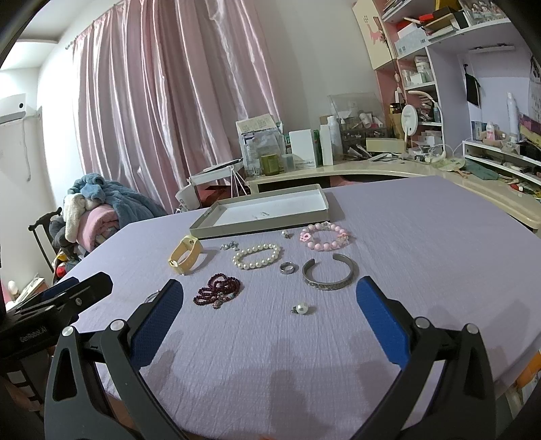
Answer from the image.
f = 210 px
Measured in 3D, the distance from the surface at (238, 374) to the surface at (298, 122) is 129 centimetres.
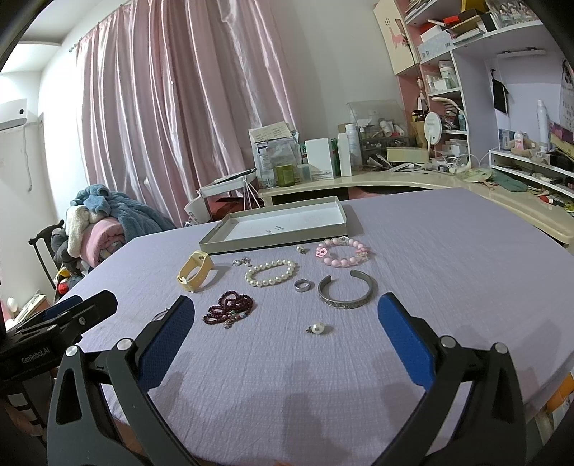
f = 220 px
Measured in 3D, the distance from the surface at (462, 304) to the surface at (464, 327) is 4 centimetres.
